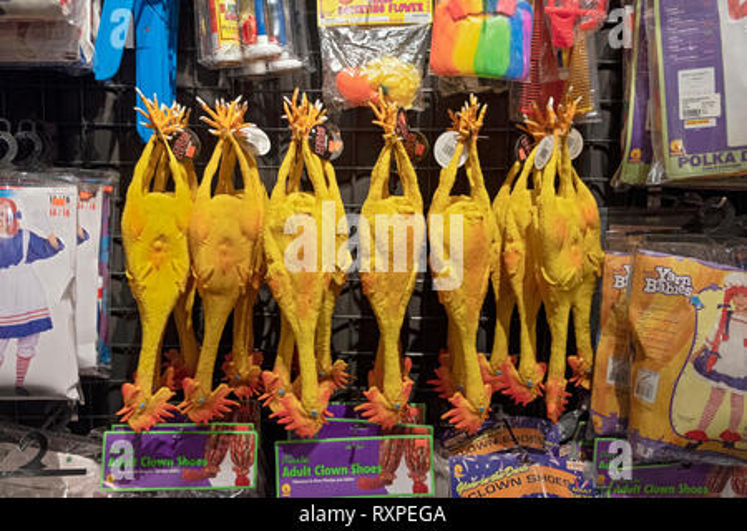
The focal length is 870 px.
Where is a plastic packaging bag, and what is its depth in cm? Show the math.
Pixel: (613, 344)
Edge pixels: (608, 433), (618, 238)
Apparent size = sqrt((618 - 608)^2 + (433 - 238)^2) = 195 px
Real size ≈ 31.6 cm
Distance from the camera = focal length * real size / apparent size = 870 * 31.6 / 195 = 141.0 cm
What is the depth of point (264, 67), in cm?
133.8
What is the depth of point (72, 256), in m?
1.342
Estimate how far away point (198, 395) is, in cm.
131.1
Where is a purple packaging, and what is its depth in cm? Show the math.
Pixel: (356, 467)
Edge pixels: (276, 470), (432, 465)
Apparent size = sqrt((432 - 276)^2 + (470 - 465)^2) = 156 px
Real size ≈ 24.1 cm
Distance from the camera = focal length * real size / apparent size = 870 * 24.1 / 156 = 134.4 cm
